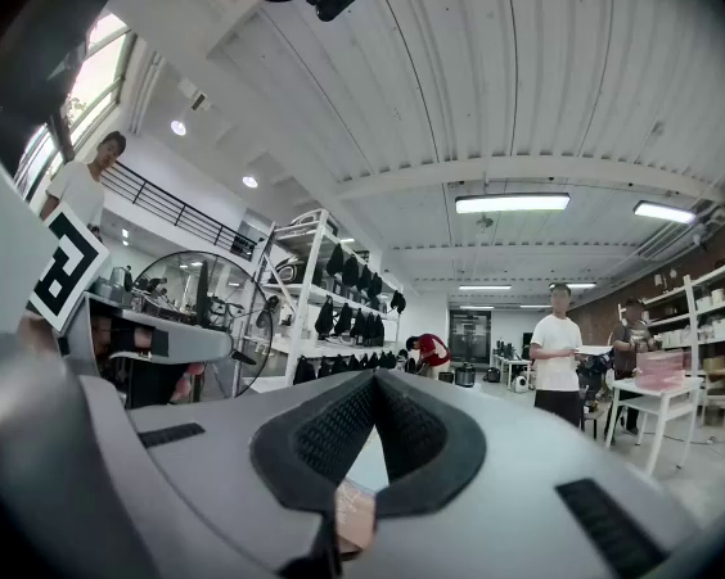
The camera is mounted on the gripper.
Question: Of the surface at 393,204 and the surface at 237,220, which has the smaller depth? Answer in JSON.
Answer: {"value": "surface at 393,204"}

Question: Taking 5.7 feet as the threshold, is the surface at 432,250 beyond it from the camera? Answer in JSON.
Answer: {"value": true}

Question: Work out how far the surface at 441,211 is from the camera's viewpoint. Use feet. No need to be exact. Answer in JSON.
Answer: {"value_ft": 8}

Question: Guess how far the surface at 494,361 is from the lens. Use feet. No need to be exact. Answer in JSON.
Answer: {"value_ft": 17}

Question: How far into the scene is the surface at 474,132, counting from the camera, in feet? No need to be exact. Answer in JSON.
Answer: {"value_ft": 4}

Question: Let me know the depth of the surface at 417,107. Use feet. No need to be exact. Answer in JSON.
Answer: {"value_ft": 4}

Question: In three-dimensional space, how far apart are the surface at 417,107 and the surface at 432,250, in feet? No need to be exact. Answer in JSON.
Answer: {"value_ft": 8}

